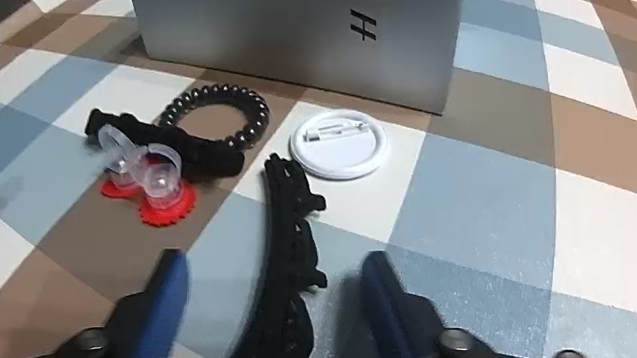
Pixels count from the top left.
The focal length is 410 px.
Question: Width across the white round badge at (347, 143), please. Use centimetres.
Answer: 4.2 centimetres

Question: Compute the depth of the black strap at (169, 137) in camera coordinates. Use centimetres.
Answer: 16.0 centimetres

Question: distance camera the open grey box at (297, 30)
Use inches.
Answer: 7.4 inches

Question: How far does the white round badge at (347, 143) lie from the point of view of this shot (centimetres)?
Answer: 17.2 centimetres

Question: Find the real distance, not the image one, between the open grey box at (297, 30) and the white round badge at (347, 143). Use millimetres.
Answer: 60 millimetres

